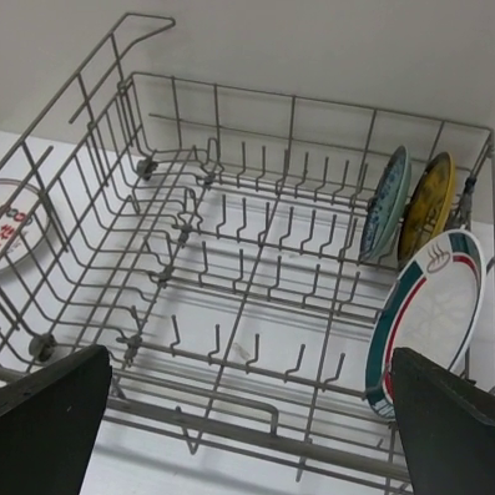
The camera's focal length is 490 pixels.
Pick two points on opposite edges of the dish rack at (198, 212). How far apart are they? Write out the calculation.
Real size ~ 46.3 cm
Edges: (175, 438), (288, 93)
Apparent size = sqrt((288 - 175)**2 + (438 - 93)**2) = 363 px
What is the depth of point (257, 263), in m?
0.653
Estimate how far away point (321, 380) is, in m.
0.575
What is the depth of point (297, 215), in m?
0.722
